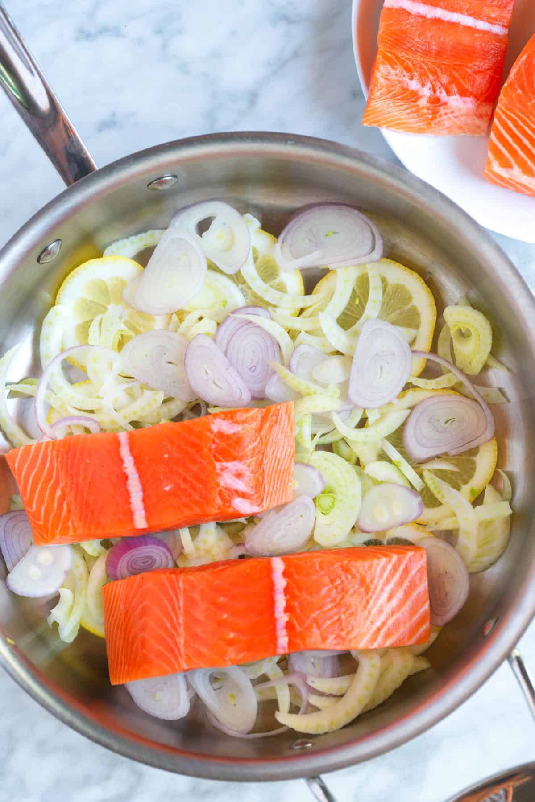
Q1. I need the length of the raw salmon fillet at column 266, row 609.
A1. 5.7 in

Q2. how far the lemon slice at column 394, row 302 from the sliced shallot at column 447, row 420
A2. 2.5 in

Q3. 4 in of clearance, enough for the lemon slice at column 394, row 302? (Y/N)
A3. Y

